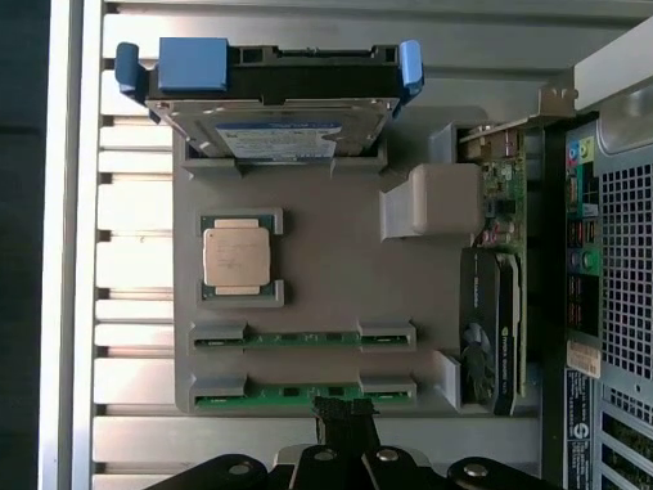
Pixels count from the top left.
Which of the graphics card at pixel (495, 326) and the square silver processor at pixel (234, 259) is at the front, depth-wise? The graphics card.
What is the direct line distance between the square silver processor at pixel (234, 259) and the inner ram stick at pixel (301, 336)? Approximately 6.8 centimeters.
Depth reading at the outer ram stick at pixel (293, 392)? Approximately 33.3 centimeters.
The spot at (316, 90) — depth? Approximately 19.8 centimeters.
quick check: the inner ram stick at pixel (301, 336) or the hard drive at pixel (275, 139) closer to cam? The hard drive.
